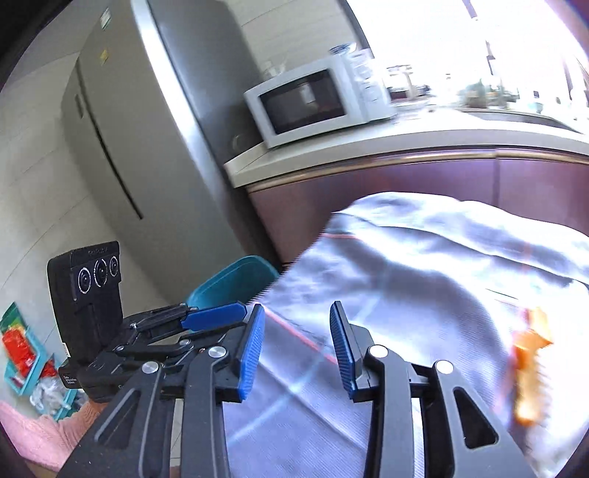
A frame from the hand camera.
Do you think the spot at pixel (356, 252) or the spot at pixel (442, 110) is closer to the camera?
The spot at pixel (356, 252)
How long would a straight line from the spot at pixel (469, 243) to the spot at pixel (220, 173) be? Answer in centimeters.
65.3 cm
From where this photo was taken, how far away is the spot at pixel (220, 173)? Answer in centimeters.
63.6 cm
